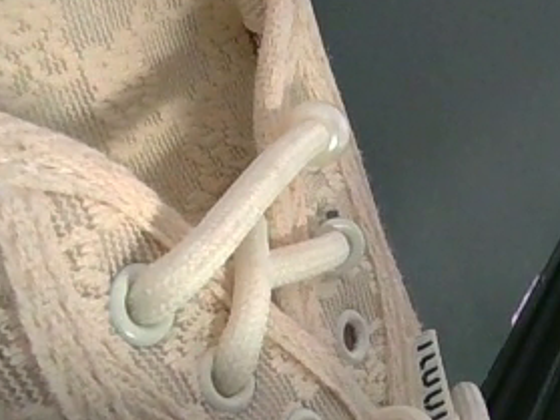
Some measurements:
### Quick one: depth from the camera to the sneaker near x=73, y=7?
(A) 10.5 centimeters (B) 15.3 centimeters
A

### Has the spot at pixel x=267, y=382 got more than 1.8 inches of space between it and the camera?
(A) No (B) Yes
B

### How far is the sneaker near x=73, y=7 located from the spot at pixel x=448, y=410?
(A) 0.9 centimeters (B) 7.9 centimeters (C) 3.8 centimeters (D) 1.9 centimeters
B

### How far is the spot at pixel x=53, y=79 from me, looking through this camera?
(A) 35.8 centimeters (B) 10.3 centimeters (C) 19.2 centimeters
B

